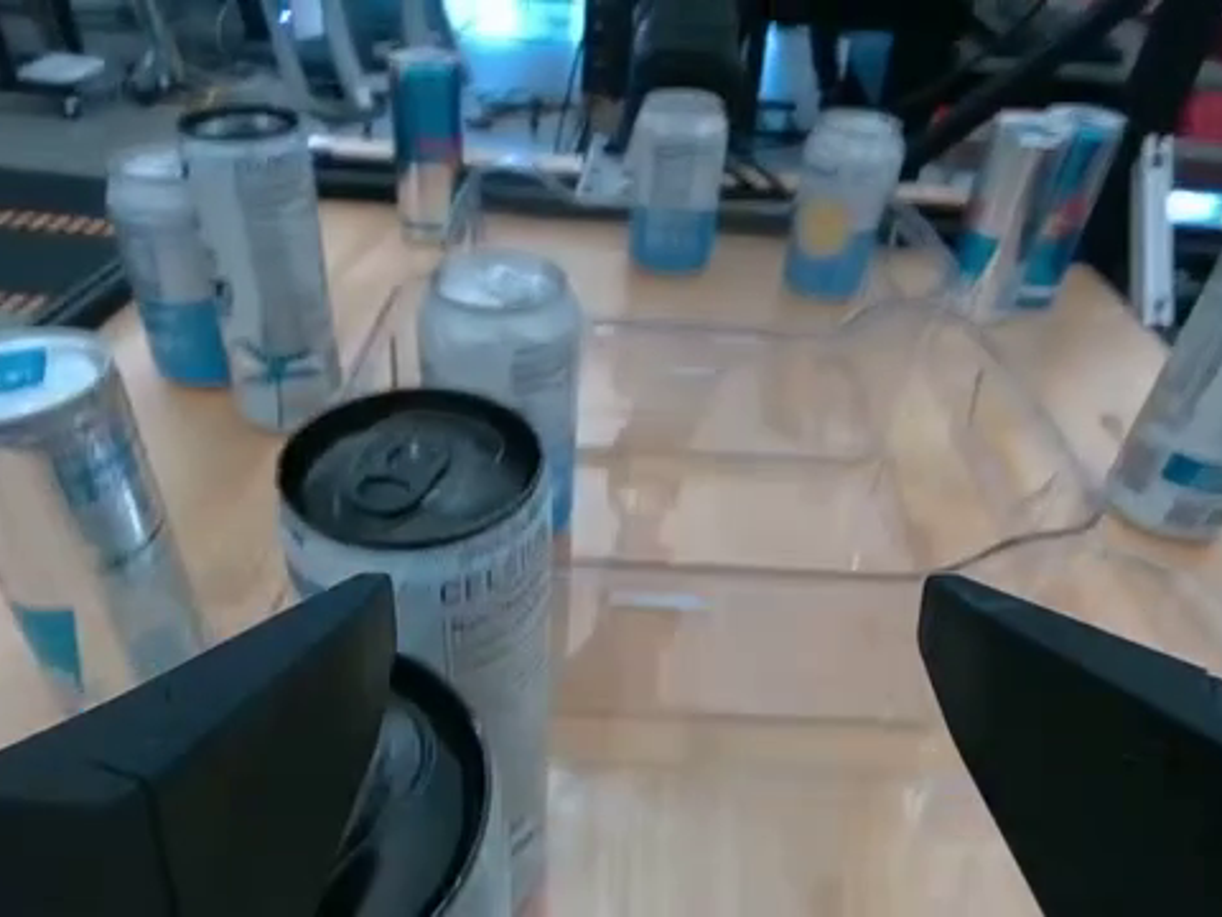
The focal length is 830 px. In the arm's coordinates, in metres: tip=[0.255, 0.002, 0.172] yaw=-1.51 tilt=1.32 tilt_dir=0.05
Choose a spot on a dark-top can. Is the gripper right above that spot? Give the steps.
Dark-top can: pixel (418, 617)
Spot straight below the gripper: below the image
Error right in the image: about -0.043 m
Error up in the image: about 0.034 m
Image right, in the arm's axes = (cos(yaw), sin(yaw)) = (cos(-1.51), sin(-1.51)) = (0.061, -0.998)
Image up, in the arm's axes = (-sin(yaw), cos(yaw)) = (0.998, 0.061)
Move = error right * image right + error up * image up = -0.043 * (0.061, -0.998) + 0.034 * (0.998, 0.061) = (0.031, 0.045) m
Goal = tip + move = (0.255, 0.002) + (0.031, 0.045) = (0.286, 0.047) m
Distance to move = sqrt(0.031^2 + 0.045^2) = 0.055 m
Lined up (within 0.02 m)? 0.055 >= 0.02, so no
